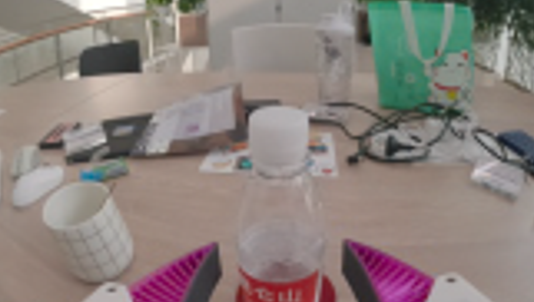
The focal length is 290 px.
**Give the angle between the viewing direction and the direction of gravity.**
61 deg

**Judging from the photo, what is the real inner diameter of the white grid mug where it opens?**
0.077 metres

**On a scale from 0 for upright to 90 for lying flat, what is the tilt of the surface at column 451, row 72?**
4 deg

